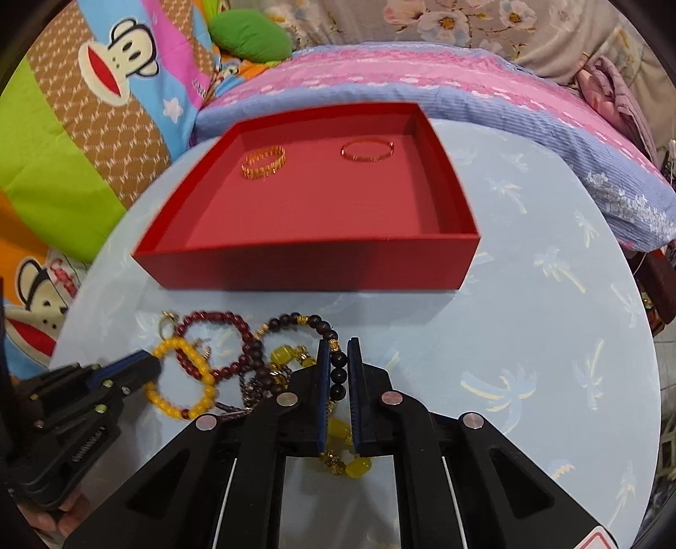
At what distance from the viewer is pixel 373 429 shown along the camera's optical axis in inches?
2.70

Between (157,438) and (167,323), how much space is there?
94mm

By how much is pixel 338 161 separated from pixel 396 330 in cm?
20.2

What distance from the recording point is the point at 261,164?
29.0 cm

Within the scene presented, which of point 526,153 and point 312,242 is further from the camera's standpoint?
point 526,153

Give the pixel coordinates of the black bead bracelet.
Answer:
[321, 325]

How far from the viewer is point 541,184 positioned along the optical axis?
21.6 centimetres

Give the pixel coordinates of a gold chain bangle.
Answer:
[264, 163]

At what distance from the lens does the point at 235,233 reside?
0.222m

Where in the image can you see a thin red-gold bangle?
[368,150]

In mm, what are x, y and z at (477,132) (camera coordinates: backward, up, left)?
(-290, 217, -198)

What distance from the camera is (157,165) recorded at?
35.2 centimetres

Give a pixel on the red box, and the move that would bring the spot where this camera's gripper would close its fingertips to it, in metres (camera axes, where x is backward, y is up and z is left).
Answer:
(317, 266), offset (-0.021, 0.047, 0.014)

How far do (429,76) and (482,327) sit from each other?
1.788 feet

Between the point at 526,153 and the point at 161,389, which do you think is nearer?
the point at 161,389

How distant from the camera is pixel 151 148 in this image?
1.068ft

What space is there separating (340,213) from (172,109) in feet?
1.488

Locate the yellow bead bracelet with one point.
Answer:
(169,344)

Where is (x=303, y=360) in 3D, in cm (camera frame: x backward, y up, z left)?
(-14.9, -4.5, 2.1)

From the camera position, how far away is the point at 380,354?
0.148m

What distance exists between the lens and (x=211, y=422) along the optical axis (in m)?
0.063
